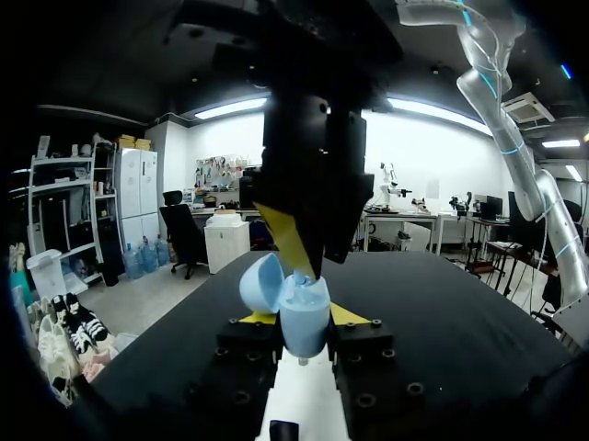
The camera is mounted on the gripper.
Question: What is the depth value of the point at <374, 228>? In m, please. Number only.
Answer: 2.68

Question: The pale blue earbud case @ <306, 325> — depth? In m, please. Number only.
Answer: 0.09

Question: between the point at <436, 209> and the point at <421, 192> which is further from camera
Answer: point at <421, 192>

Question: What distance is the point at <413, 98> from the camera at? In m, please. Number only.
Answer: 2.15

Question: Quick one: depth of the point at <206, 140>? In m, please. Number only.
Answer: 3.06

